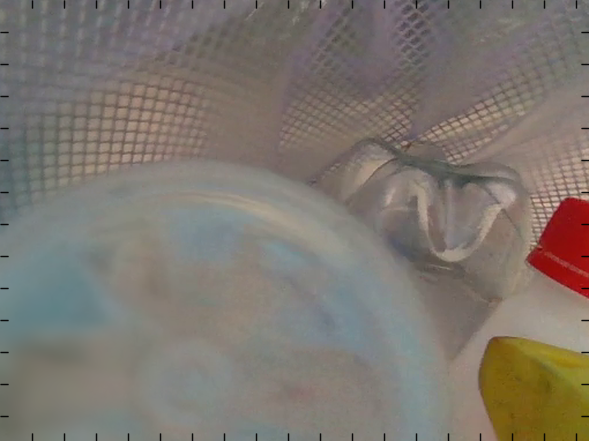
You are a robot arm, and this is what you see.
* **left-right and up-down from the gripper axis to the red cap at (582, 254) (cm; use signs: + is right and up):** [6.4, 2.2]
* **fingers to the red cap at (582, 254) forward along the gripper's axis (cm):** 0.7
